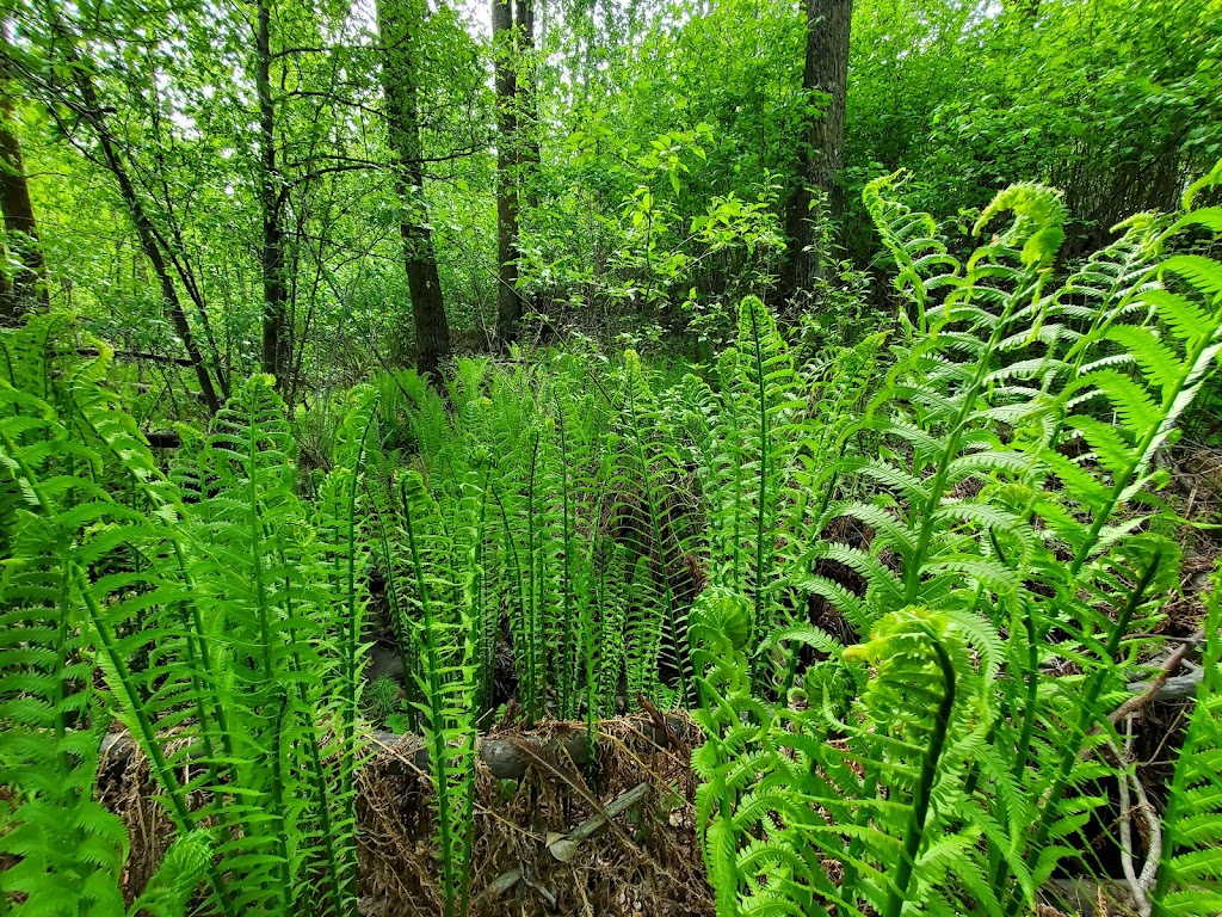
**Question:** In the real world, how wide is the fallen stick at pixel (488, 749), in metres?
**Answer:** Approx. 0.063 metres

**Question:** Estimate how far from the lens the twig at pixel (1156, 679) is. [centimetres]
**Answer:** Approx. 90.3 centimetres

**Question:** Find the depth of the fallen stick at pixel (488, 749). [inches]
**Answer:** Approx. 41.1 inches

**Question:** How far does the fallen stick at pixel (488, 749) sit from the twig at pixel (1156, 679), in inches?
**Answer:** Approx. 38.9 inches

